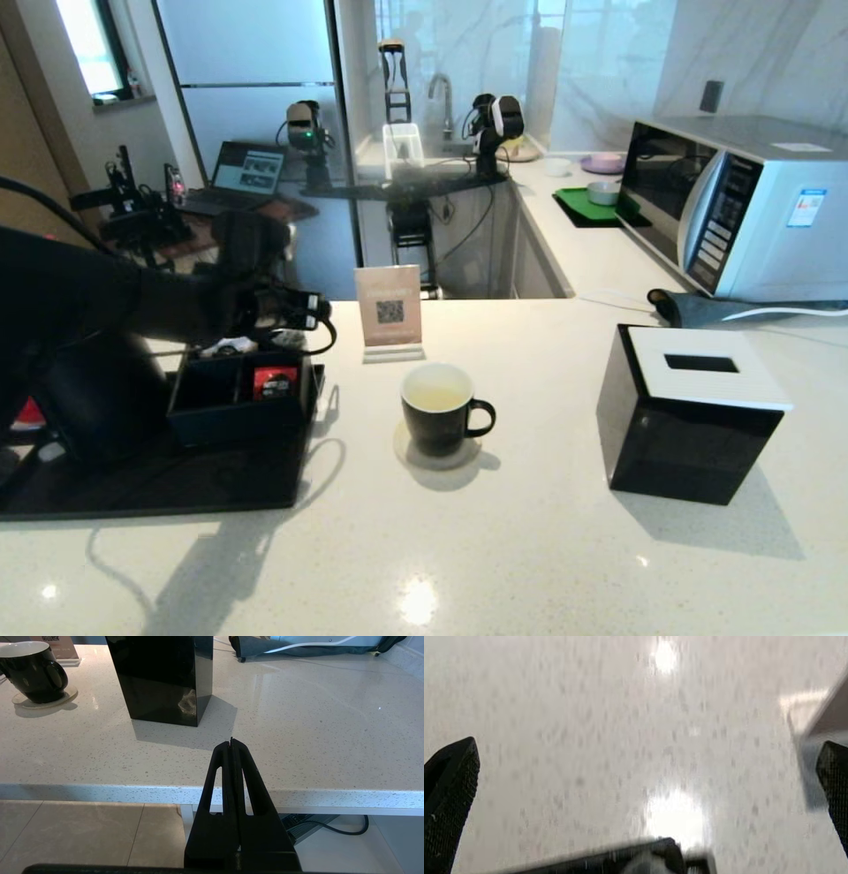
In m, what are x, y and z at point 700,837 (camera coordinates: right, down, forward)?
(0.034, 0.044, 0.246)

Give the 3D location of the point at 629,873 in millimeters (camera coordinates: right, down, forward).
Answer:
(-2, 37, 141)

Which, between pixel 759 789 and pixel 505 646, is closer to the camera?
pixel 759 789

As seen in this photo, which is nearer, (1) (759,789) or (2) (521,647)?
(1) (759,789)

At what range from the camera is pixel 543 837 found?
0.25 metres

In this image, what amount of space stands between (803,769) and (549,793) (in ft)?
0.46

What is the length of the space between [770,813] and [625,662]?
12.4cm

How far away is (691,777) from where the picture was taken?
259 mm

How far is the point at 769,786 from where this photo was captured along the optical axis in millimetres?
255

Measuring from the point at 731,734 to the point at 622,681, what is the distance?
0.238 feet

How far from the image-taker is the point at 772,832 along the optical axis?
0.807ft

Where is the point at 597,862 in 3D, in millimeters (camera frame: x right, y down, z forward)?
(-13, 36, 151)

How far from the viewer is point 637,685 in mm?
282

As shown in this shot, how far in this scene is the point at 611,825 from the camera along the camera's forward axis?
0.25m

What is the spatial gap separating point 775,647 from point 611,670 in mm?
100

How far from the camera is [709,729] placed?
26.9 cm

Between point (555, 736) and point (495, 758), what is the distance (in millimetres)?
37

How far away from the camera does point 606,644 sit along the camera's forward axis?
0.963 feet

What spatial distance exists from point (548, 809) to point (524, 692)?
0.253ft

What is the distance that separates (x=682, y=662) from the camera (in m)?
0.29
